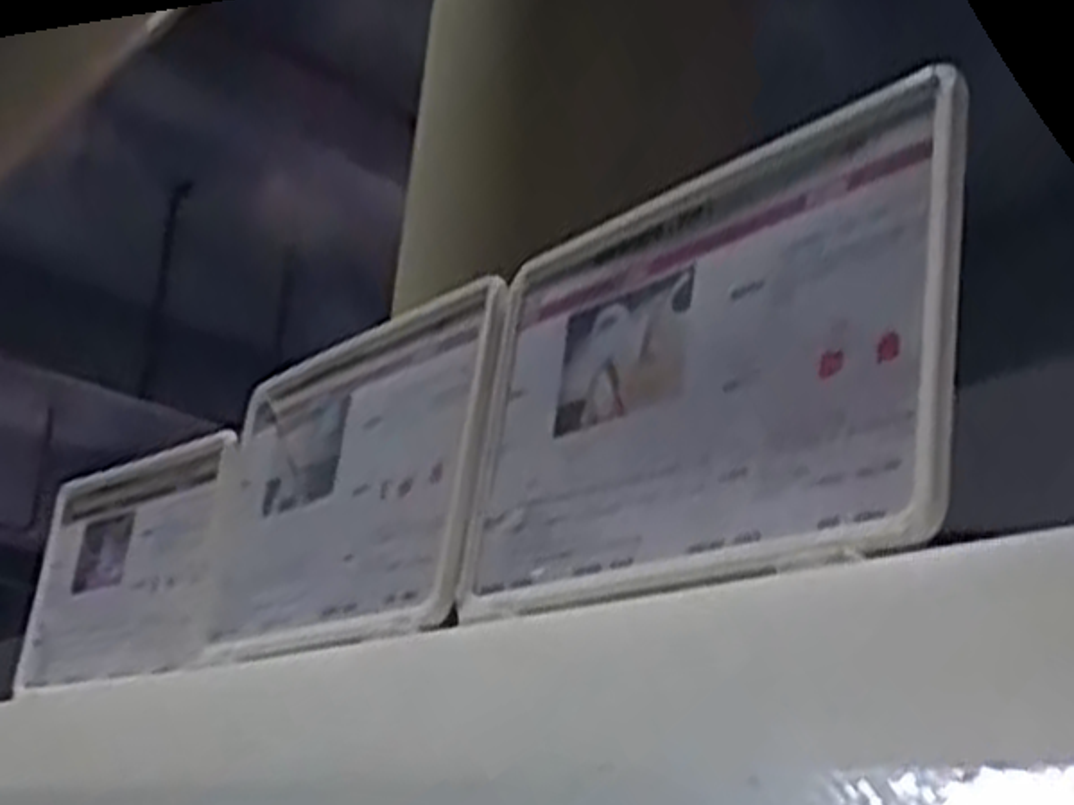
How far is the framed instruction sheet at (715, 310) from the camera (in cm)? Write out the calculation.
Edges: (952, 66), (464, 622)
Actual size: about 36.3 cm
Apparent size = sqrt((952 - 464)^2 + (622 - 66)^2) = 740 px
Focal length: about 1380 px
Depth = focal length * actual size / apparent size = 1380 * 36.3 / 740 = 67.7 cm
